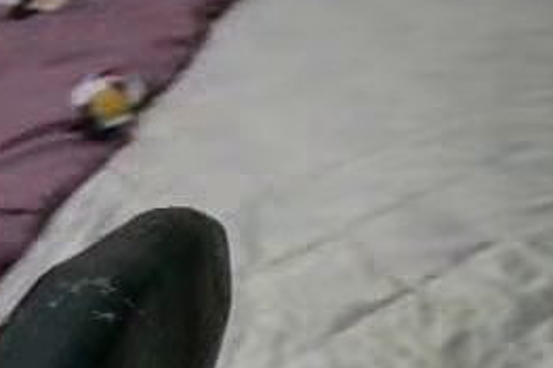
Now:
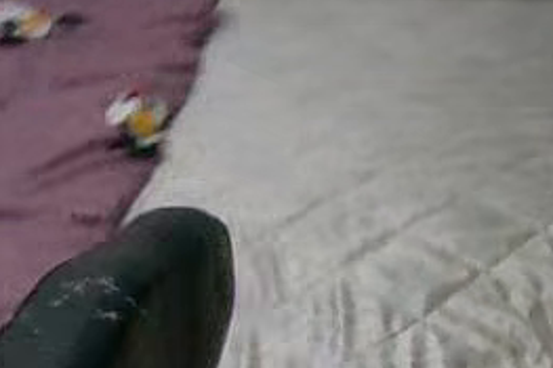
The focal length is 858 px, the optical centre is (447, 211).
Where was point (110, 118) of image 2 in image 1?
[75, 98]
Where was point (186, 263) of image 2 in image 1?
on the gripper
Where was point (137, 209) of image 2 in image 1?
[83, 200]
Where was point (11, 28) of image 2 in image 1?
[27, 0]
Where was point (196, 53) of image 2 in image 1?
[204, 27]
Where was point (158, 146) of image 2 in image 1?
[123, 129]
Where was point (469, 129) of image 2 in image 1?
[464, 115]
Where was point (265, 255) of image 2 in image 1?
hidden
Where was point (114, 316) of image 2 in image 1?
on the gripper
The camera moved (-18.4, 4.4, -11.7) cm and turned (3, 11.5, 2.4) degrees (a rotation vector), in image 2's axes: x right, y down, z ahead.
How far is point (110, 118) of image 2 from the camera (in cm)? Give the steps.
Match in image 1: (75, 98)
Lens distortion: small
With the camera's turn undone = (75, 98) rotated by (-3, -11.5, -2.4) degrees = (-154, 154)
Shift in x = -154 - 110 = -264 px
Pixels from centre = -154 - 447 = -601 px
Depth = (focal length * move right - pixels from centre * move ahead) / shift = (858 * (-18.4) - (-601) * (-11.7)) / (-264) = (-15787.2 - 7031.7) / (-264) = -22818.9 / (-264) = 86.4 cm
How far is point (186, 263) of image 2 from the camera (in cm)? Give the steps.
Match in image 1: it moves with the camera, so can't triangulate
Estimated depth ≈ 8.7 cm
